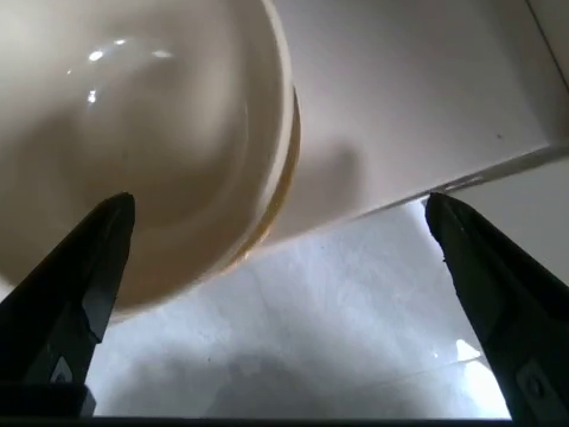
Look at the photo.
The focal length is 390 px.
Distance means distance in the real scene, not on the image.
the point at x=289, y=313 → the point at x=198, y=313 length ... 152 mm
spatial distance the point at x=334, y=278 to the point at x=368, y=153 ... 206 mm
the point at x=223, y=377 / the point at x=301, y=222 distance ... 301 mm
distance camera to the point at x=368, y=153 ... 494 mm
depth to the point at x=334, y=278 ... 601 mm
